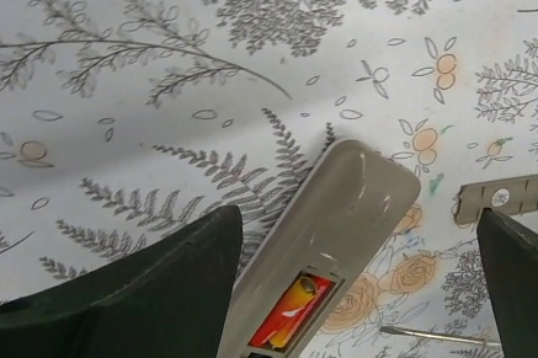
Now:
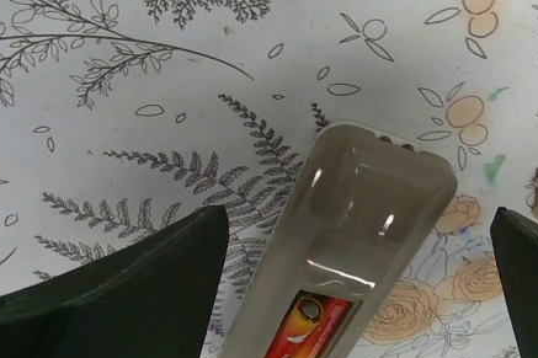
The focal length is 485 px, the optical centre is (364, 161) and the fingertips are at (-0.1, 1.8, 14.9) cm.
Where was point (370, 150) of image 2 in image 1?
[374, 159]
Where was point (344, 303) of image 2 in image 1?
[328, 283]
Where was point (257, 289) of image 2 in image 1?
[258, 274]
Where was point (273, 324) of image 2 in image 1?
[270, 303]
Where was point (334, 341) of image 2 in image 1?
[312, 319]
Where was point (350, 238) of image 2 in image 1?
[347, 227]
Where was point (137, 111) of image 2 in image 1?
[194, 114]
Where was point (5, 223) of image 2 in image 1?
[33, 206]
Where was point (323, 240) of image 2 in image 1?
[327, 228]
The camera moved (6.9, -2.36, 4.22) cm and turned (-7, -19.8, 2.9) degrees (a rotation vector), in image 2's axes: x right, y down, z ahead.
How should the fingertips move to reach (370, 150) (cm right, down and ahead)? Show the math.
Match in image 1: (374, 159)
Lens distortion: small
Corrected for the turn = (374, 159) rotated by (7, 19.8, -2.9) degrees = (549, 91)
Disparity in x = 549 - 370 = 179 px
Pixels from centre = 549 - 364 = 185 px
Depth = (focal length · move right - pixels from centre · move ahead) / disparity = (485 · 6.9 - 185 · 4.22) / 179 = (3346.5 - 780.7) / 179 = 2565.8 / 179 = 14.3 cm
Right of the camera = (x - centre x) · depth / focal length = (370 - 364) · 14.3 / 485 = 0.2 cm
Down from the camera = (y - centre y) · depth / focal length = (150 - 161) · 14.3 / 485 = -0.3 cm
From the fingertips = (right, down, depth) - fingertips = (0.2, -0.3, 14.3) - (-0.1, 1.8, 14.9) = (0.3, -2.1, -0.6) cm
Between the fingers? maybe
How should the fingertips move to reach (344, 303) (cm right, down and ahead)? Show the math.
Match in image 1: (328, 283)
Lens distortion: small
Corrected for the turn = (328, 283) rotated by (7, 19.8, -2.9) degrees = (503, 222)
Disparity in x = 503 - 344 = 159 px
Pixels from centre = 503 - 364 = 139 px
Depth = (focal length · move right - pixels from centre · move ahead) / disparity = (485 · 6.9 - 139 · 4.22) / 159 = (3346.5 - 586.58) / 159 = 2759.92 / 159 = 17.4 cm
Right of the camera = (x - centre x) · depth / focal length = (344 - 364) · 17.4 / 485 = -0.7 cm
Down from the camera = (y - centre y) · depth / focal length = (303 - 161) · 17.4 / 485 = 5.1 cm
From the fingertips = (right, down, depth) - fingertips = (-0.7, 5.1, 17.4) - (-0.1, 1.8, 14.9) = (-0.6, 3.3, 2.5) cm
Between the fingers? no
